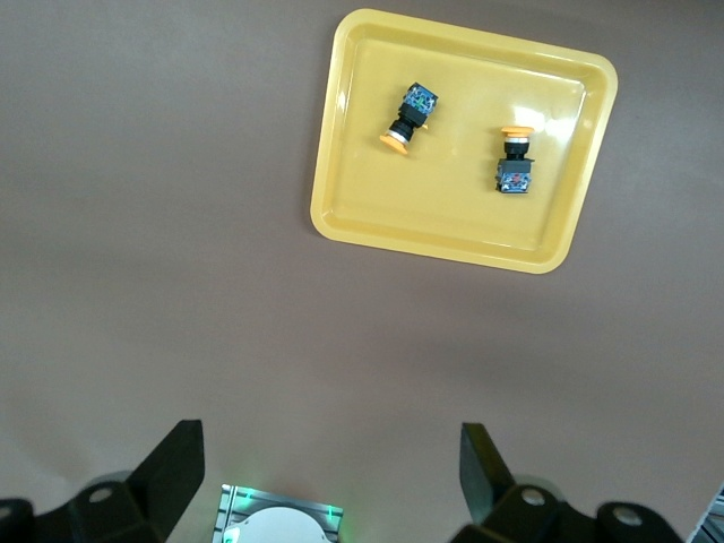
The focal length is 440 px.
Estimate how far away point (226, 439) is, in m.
0.666
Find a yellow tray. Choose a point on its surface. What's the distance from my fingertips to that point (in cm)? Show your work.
Where the fingertips would meet: at (336, 432), depth ~ 16.4 cm
Yellow tray: at (329, 148), depth ~ 52.8 cm
Forward = object depth - fingertip depth = 52.8 - 16.4 = 36.4 cm
Right of the fingertips ~ -3.2 cm
Down from the fingertips ~ -21.0 cm
Total distance = sqrt(forward**2 + right**2 + down**2) = sqrt(36.4**2 + (-3.2)**2 + (-21.0)**2) = 42.1 cm
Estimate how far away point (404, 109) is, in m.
0.512
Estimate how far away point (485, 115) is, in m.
0.542
